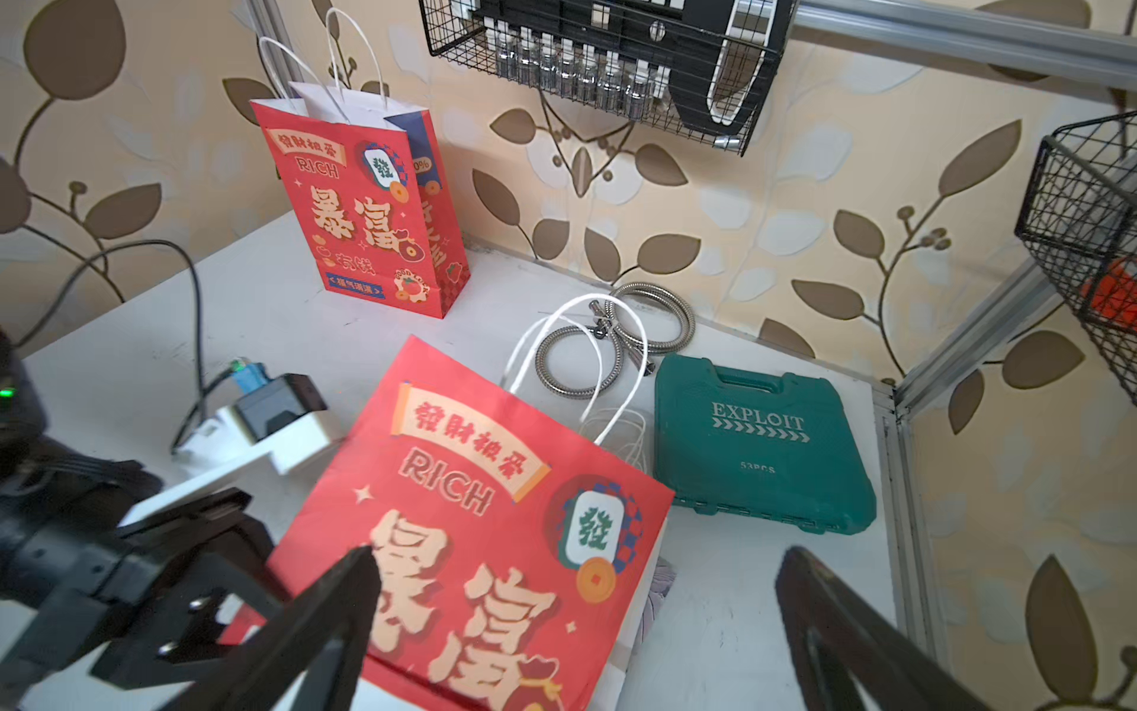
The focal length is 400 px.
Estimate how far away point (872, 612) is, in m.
0.073
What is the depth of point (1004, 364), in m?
0.425
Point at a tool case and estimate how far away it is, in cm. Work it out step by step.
Position in the image: (755, 448)
Edges: (655, 428), (862, 463)
Span in pixels = √((862 − 655)² + (463 − 428)²) = 210 px
Real span ≈ 25.5 cm
Depth = focal length × real span ÷ span in pixels = 400 × 25.5 ÷ 210 = 48.6 cm
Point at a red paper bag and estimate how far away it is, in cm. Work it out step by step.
Position in the image: (507, 522)
Edges: (327, 470), (614, 641)
Span in pixels = √((614 − 327)² + (641 − 470)²) = 334 px
Real span ≈ 21.5 cm
Depth = focal length × real span ÷ span in pixels = 400 × 21.5 ÷ 334 = 25.7 cm
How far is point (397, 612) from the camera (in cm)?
23.9
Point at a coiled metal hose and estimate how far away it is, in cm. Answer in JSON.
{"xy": [625, 342], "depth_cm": 61.2}
